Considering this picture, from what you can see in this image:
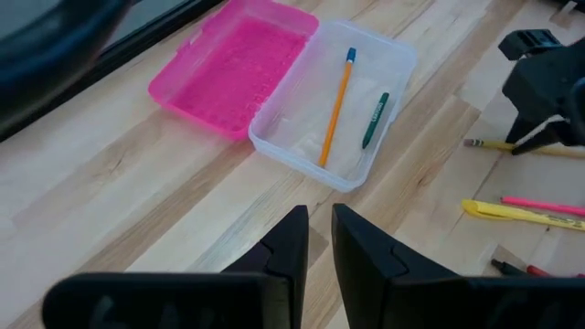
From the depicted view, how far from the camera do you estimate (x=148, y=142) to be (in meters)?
0.343

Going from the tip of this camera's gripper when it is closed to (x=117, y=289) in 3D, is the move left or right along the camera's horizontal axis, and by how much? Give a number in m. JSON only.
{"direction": "left", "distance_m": 0.031}

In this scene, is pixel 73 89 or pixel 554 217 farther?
pixel 73 89

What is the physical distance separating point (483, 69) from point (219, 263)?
0.429m

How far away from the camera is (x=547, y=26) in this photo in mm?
461

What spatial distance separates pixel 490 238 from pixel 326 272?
0.176 m

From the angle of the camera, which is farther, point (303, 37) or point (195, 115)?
point (303, 37)

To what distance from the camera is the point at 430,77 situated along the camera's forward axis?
0.404m

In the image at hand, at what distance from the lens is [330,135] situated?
34.7 centimetres

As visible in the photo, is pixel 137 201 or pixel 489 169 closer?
pixel 137 201

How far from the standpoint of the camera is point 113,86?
377 millimetres

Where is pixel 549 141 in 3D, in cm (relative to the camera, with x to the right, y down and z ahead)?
(25.8, -2.7, 29.6)

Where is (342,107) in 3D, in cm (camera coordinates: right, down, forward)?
(6.0, -7.5, 37.1)

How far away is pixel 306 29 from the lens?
16.55 inches

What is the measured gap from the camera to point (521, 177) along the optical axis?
1.110 ft

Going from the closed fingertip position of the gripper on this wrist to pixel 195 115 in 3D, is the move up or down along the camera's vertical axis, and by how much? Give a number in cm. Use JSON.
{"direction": "up", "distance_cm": 8.2}

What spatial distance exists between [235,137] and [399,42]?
0.931 ft

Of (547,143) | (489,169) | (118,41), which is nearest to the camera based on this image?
(547,143)

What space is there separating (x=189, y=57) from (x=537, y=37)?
40.0cm

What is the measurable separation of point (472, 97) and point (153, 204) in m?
0.414

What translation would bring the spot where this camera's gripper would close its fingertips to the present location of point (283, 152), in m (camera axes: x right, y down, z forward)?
(-0.022, -0.036, 0.220)

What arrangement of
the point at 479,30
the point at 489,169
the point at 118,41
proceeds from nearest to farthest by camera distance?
1. the point at 489,169
2. the point at 118,41
3. the point at 479,30

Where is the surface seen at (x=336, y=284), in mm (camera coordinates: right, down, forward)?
(40, 111, 281)

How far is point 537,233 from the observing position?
309mm

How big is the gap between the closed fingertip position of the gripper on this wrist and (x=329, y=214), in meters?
0.206

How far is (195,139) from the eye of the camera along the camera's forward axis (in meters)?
0.347

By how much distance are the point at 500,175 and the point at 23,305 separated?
0.500 m
